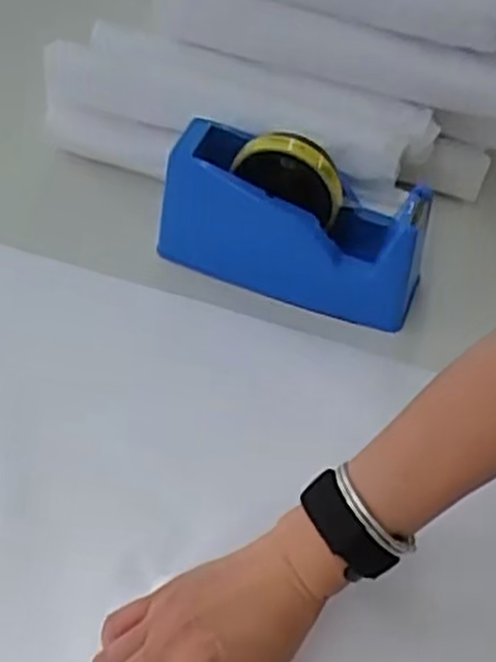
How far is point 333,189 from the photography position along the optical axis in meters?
0.554

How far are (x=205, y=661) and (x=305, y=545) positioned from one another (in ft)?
0.248

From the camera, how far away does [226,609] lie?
0.387 m

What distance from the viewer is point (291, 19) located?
0.604 meters

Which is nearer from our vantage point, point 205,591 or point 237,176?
point 205,591

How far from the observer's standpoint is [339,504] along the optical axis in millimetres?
397

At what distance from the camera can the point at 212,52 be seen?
62.6 cm

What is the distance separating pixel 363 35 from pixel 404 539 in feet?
1.198

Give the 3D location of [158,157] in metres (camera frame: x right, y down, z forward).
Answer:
(-0.067, -0.128, 0.642)

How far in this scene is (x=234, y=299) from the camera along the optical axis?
0.604 meters

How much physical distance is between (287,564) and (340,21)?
1.271ft

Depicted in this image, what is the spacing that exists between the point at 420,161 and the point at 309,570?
0.360 metres

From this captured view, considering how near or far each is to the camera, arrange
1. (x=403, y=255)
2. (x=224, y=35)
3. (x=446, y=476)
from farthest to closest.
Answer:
(x=224, y=35) > (x=403, y=255) > (x=446, y=476)

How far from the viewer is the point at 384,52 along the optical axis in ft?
1.928

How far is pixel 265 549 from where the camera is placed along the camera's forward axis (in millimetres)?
409

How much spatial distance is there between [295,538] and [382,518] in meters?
0.047

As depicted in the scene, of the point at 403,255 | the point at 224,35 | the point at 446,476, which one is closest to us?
the point at 446,476

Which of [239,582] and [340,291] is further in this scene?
[340,291]

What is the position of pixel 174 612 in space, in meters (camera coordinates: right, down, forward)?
(-0.037, 0.142, 0.392)

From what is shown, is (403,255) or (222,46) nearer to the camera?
(403,255)

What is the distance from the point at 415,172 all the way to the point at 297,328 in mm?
159

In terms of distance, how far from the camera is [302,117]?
2.065 feet

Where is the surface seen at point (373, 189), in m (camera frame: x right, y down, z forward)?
(0.093, -0.102, 0.610)
